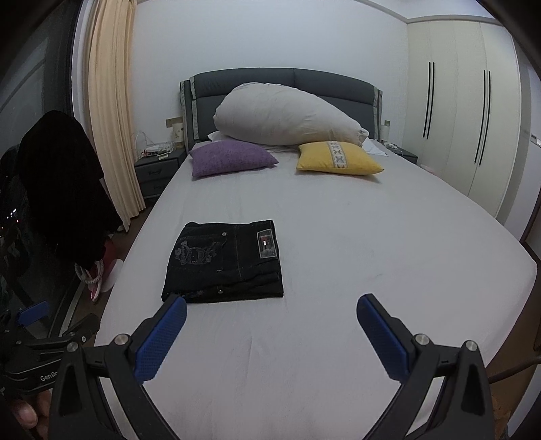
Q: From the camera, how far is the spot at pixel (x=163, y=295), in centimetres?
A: 38.8 cm.
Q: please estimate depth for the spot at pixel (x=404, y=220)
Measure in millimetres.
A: 702 mm.
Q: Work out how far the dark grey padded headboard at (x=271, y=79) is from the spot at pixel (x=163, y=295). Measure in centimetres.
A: 251.9 cm.
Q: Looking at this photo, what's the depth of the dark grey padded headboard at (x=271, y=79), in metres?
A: 1.948 m.
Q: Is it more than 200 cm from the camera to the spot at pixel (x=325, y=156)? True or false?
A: False.
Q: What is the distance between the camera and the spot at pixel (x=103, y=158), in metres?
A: 1.498 m.
